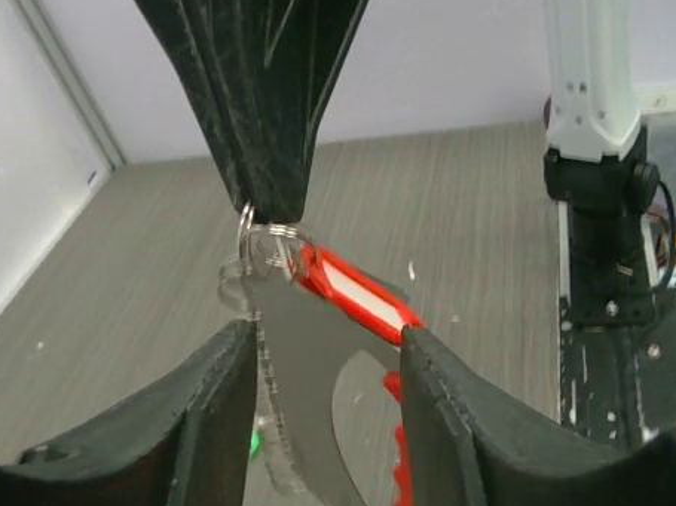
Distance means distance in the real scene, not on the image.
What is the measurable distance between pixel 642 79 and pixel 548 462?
0.871 meters

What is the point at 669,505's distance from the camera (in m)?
0.035

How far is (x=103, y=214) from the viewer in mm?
978

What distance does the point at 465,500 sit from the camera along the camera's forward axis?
70mm

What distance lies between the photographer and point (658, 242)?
0.626 meters

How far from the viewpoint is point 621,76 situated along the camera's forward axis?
1.572ft

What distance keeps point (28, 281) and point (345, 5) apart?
33.44 inches

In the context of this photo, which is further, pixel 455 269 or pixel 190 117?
pixel 190 117

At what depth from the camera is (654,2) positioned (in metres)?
0.755

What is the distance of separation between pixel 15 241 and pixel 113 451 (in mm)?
954

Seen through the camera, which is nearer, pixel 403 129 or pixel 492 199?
pixel 492 199

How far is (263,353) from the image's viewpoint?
0.163 meters

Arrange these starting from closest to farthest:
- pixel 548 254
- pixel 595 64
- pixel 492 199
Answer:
pixel 595 64
pixel 548 254
pixel 492 199

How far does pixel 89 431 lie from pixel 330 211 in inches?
29.26

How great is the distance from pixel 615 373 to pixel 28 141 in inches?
33.49

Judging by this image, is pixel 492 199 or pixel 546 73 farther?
pixel 546 73

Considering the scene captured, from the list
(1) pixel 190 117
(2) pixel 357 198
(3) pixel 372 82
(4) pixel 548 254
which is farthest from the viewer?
(1) pixel 190 117

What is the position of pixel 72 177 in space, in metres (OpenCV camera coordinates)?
(-0.429, -0.122, 1.029)

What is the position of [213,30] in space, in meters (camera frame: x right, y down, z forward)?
(-0.027, -0.048, 0.137)

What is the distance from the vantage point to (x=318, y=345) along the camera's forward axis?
163 millimetres

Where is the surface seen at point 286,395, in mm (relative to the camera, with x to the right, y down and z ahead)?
(-14, 37, 166)

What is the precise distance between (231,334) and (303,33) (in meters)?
0.081

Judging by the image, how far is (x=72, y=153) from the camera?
40.62 inches
